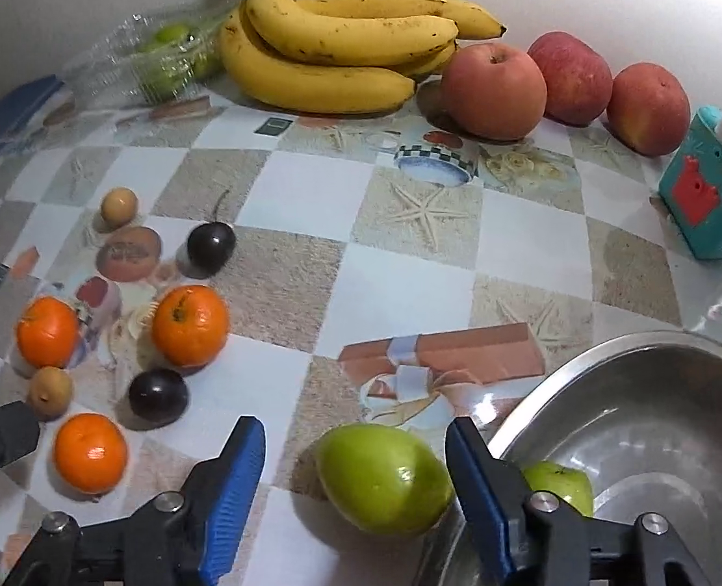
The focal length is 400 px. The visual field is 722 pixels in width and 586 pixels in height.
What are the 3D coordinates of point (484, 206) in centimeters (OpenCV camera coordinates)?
(7.1, -5.0, 21.9)

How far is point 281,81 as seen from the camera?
0.834ft

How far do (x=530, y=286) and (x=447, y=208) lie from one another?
2.49 inches

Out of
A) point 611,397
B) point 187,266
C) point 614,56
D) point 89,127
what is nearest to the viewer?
point 611,397

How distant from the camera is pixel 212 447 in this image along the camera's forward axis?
157mm

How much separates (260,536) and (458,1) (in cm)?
35.7

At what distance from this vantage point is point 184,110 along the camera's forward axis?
29.1 cm

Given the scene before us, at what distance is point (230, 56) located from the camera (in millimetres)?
262

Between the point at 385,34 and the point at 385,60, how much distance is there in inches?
0.80

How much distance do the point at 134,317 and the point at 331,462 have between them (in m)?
0.137

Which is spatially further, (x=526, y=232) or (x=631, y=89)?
(x=631, y=89)

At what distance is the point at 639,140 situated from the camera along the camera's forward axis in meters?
0.246

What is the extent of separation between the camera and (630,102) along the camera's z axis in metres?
0.235

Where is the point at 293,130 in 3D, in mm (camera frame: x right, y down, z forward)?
(-46, -113, 258)

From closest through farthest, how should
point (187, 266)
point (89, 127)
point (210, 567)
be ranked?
point (210, 567) → point (187, 266) → point (89, 127)

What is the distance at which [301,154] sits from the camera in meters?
0.243

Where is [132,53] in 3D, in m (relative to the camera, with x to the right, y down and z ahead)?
(-0.263, -0.289, 0.351)

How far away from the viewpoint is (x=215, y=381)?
0.567 feet

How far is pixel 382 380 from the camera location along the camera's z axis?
171 millimetres

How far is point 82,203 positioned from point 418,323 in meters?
0.253

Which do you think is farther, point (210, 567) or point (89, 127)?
point (89, 127)

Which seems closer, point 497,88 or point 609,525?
point 609,525

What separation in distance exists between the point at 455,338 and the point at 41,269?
27.2 centimetres
